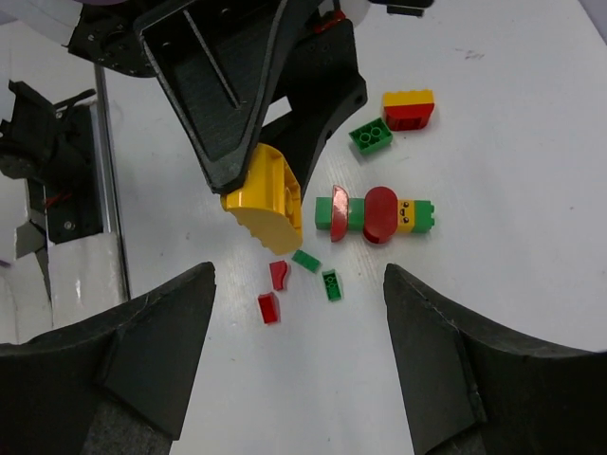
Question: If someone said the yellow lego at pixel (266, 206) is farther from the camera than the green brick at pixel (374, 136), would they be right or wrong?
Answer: Wrong.

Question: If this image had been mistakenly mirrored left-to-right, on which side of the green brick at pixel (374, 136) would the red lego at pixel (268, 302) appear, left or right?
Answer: Right.

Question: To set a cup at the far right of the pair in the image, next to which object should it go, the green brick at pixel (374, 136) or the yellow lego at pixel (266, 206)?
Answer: The green brick.

